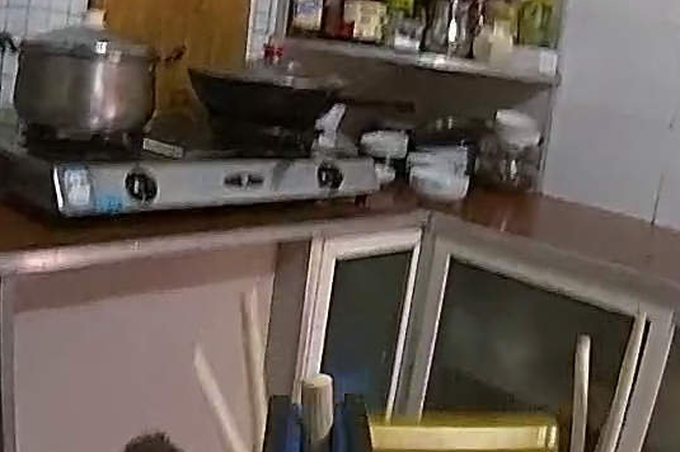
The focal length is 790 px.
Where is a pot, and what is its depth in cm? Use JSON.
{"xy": [84, 80], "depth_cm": 120.4}
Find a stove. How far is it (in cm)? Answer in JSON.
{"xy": [183, 160], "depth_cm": 127.1}
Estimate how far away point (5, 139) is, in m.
1.255
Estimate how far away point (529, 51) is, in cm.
191.9
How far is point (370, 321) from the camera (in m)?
1.579
